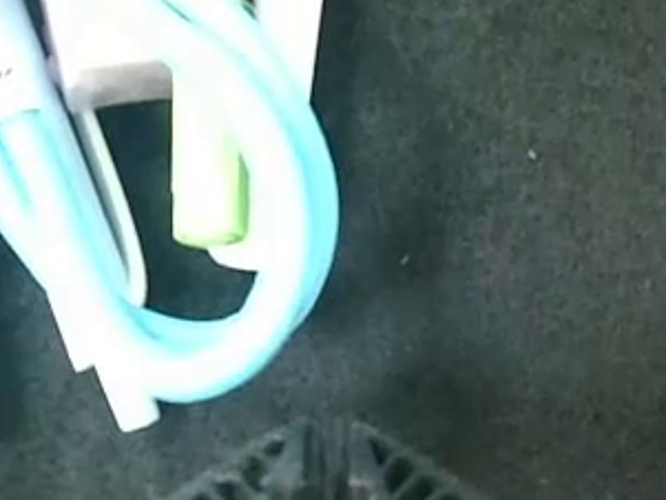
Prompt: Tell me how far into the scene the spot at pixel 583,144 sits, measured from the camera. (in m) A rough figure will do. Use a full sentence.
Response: Along the camera's viewing axis, the spot at pixel 583,144 is 0.16 m out.

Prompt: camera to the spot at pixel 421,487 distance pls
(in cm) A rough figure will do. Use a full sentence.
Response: The depth of the spot at pixel 421,487 is 12 cm.

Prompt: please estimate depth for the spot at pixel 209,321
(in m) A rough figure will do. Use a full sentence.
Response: Seen from the camera, the spot at pixel 209,321 lies at a depth of 0.16 m.

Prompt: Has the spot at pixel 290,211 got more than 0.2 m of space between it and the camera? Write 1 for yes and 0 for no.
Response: 0

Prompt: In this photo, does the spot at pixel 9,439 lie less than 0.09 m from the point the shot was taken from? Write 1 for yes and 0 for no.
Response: 0

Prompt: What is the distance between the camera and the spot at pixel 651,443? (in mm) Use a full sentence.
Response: From the viewpoint of this photo, the spot at pixel 651,443 is 158 mm away.

